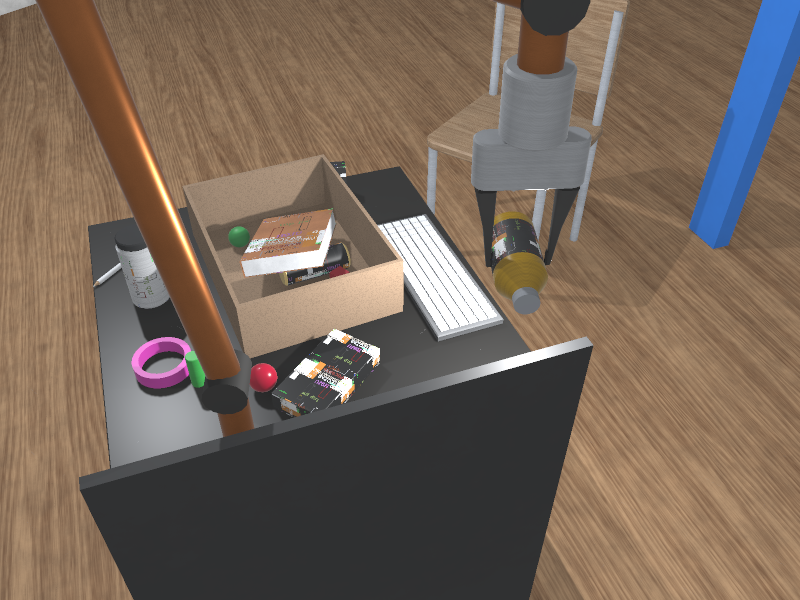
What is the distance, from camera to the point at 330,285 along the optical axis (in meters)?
1.24

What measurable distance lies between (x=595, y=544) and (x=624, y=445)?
32.2cm

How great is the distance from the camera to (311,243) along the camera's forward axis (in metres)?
1.34

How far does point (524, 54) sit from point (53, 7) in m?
0.42

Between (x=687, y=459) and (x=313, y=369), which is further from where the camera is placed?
(x=687, y=459)

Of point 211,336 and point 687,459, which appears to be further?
point 687,459

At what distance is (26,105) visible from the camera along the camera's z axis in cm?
342.4

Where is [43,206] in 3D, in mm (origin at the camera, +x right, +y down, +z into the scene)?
(-1365, -358, 2800)

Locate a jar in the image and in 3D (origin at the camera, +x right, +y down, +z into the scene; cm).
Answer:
(139,269), at (-46.1, -5.4, 129.5)

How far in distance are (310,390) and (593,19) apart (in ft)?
5.17

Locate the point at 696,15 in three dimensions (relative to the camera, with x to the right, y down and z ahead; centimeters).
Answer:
(175.3, -168.3, 432.4)

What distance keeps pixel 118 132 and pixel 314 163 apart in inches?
33.89

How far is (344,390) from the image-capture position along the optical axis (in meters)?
1.17

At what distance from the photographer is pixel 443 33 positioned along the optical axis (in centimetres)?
410.0

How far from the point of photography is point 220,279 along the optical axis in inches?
50.66

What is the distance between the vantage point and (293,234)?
1.40 meters

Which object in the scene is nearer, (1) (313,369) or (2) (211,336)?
(2) (211,336)

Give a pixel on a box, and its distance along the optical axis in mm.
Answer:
(326, 375), 1189 mm

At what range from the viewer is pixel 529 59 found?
686mm
